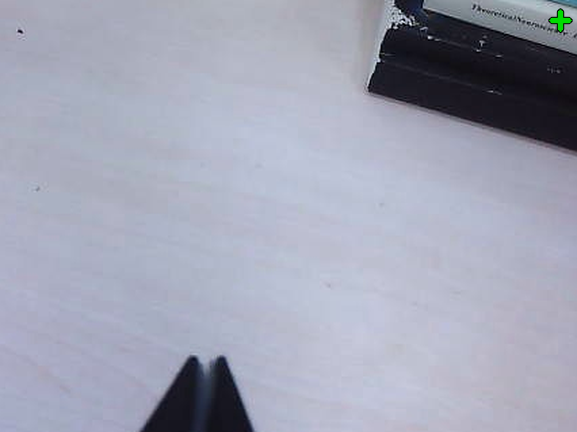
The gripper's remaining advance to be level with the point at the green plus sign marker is 292 millimetres.
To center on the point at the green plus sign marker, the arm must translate right.
